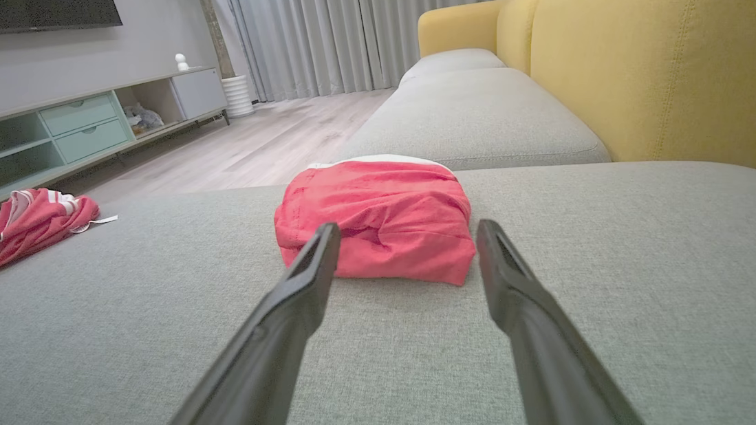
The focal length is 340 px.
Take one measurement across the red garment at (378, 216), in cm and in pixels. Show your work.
Physical size: about 16.9 cm
Opposite edges: (277, 209), (468, 223)
Size in pixels = sqrt((468 - 277)^2 + (223 - 209)^2) = 192 px
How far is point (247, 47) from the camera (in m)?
3.697
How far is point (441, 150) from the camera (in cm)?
66.6
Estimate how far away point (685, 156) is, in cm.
53.5
